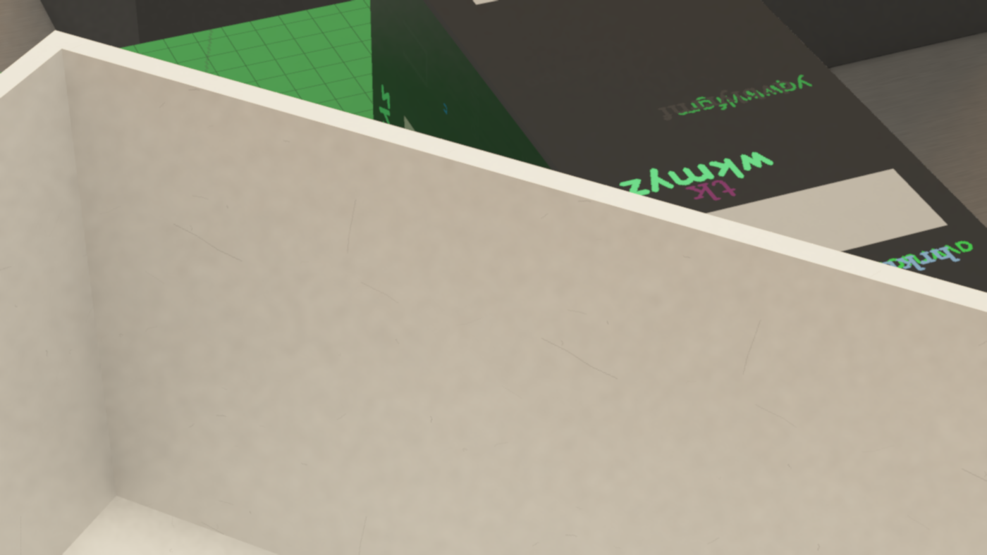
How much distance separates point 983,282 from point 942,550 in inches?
2.98

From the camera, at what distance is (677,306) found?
40.8 centimetres

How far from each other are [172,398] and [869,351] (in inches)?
6.37

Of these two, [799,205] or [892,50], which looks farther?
[892,50]

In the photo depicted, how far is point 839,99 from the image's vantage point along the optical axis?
52.1 cm

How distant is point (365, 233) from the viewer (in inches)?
17.03

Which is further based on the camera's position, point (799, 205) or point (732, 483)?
point (799, 205)

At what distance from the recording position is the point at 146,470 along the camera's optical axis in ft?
1.649

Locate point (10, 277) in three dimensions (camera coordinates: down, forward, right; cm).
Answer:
(0.0, 44.8, -9.5)

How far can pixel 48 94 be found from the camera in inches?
17.41

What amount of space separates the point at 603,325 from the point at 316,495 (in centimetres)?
9.3

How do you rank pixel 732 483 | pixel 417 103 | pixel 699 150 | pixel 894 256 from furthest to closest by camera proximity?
pixel 417 103 → pixel 699 150 → pixel 894 256 → pixel 732 483

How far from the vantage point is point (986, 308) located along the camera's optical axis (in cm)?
37.9

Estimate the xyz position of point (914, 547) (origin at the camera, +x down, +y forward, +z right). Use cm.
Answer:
(4.9, 41.4, 7.6)

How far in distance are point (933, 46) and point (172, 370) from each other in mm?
1609

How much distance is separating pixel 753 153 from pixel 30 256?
15.9 cm

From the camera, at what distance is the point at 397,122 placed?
23.62 inches

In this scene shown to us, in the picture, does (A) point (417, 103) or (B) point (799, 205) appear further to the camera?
(A) point (417, 103)

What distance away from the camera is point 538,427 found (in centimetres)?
44.0

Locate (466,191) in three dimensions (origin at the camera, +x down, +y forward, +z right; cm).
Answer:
(-1.6, 41.5, -0.5)

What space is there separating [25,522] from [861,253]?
183 millimetres

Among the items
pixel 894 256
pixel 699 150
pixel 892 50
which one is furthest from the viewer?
pixel 892 50

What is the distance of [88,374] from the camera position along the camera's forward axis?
486mm
